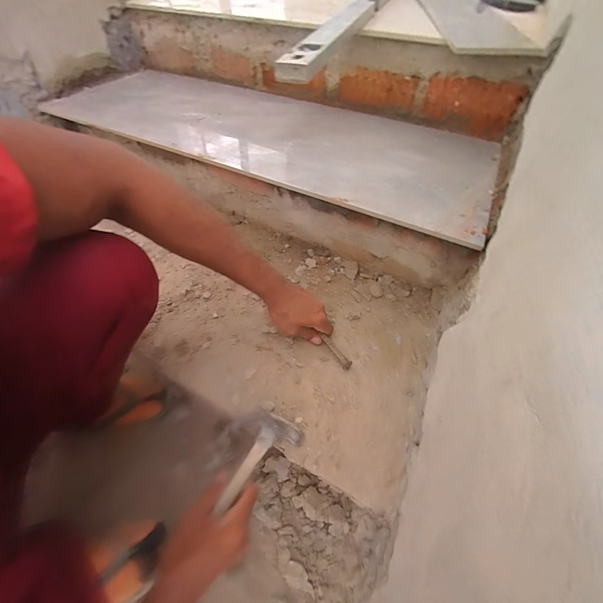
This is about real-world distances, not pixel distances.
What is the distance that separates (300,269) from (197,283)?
0.23 m

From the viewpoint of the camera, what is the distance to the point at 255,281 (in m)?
0.40

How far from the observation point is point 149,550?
0.41 m

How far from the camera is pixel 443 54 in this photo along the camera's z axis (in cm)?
51.1

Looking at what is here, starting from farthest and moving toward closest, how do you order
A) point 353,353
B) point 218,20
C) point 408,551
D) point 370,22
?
point 218,20, point 370,22, point 353,353, point 408,551

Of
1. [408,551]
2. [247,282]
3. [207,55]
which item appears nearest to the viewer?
[408,551]

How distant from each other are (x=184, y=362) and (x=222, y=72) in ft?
2.75

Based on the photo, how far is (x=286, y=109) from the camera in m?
0.68

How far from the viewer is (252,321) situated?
51.0cm

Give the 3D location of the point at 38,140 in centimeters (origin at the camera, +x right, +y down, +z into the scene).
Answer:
(-21.2, -13.0, 21.1)

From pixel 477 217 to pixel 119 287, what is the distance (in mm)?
514

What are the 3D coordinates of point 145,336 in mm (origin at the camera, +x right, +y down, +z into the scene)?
(-291, 65, 488)

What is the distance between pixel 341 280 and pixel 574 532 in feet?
1.60

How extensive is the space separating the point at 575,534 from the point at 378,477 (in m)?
0.30

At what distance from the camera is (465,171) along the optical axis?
1.650 ft

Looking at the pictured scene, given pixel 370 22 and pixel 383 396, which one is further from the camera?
pixel 370 22

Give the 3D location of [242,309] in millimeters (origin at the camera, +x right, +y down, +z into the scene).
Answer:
(-120, 16, 526)

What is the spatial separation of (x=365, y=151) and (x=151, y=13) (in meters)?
0.77

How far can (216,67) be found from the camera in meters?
0.77

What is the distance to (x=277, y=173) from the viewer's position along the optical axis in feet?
1.61

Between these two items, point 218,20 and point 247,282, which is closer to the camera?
point 247,282

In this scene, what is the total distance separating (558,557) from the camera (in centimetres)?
10.7

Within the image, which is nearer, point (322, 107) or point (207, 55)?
point (322, 107)
